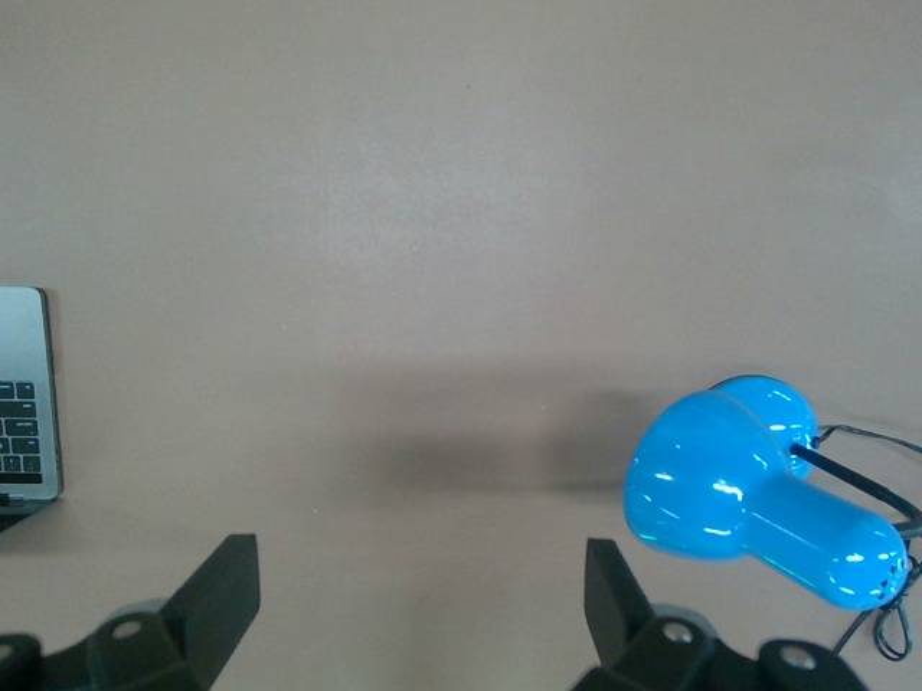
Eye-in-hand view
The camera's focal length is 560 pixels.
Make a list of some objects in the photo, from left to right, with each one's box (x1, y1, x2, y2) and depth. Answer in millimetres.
- silver laptop: [0, 286, 63, 530], 546 mm
- blue desk lamp: [624, 376, 922, 610], 324 mm

